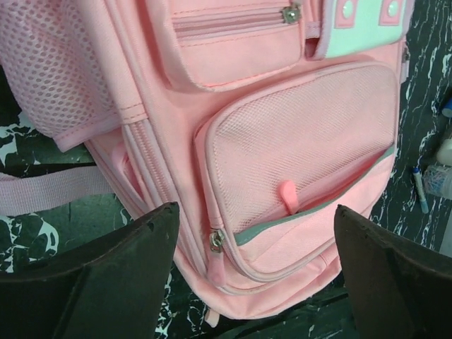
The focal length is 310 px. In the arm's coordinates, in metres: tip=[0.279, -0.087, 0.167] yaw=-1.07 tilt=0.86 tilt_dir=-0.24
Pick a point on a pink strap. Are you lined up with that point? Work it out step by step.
Pink strap: pixel (4, 194)
Where the gripper would land, going straight down: (202, 181)
Offset right in the image ≈ -0.100 m
Offset up in the image ≈ -0.012 m
Image right, in the arm's axes = (cos(yaw), sin(yaw)) = (cos(-1.07), sin(-1.07)) = (0.480, -0.877)
Image up, in the arm's axes = (-sin(yaw), cos(yaw)) = (0.877, 0.480)
Move = offset right × image right + offset up × image up = -0.100 × (0.480, -0.877) + (-0.012) × (0.877, 0.480) = (-0.059, 0.082) m
Goal = tip + move = (0.279, -0.087) + (-0.059, 0.082) = (0.220, -0.005) m
Length of the move = √((-0.059)² + 0.082²) = 0.101 m
Lined up (within 0.02 m)? 0.101 ≥ 0.02, so no
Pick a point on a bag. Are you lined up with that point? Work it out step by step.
Bag: pixel (224, 99)
Where the gripper would land, going straight down: (202, 181)
Offset right in the image ≈ 0.022 m
Offset up in the image ≈ 0.048 m
Image right, in the arm's axes = (cos(yaw), sin(yaw)) = (cos(-1.07), sin(-1.07)) = (0.480, -0.877)
Image up, in the arm's axes = (-sin(yaw), cos(yaw)) = (0.877, 0.480)
Move = offset right × image right + offset up × image up = 0.022 × (0.480, -0.877) + 0.048 × (0.877, 0.480) = (0.053, 0.004) m
Goal = tip + move = (0.279, -0.087) + (0.053, 0.004) = (0.332, -0.083) m
Length of the move = √(0.053² + 0.004²) = 0.053 m
Lined up (within 0.02 m)? 0.053 ≥ 0.02, so no
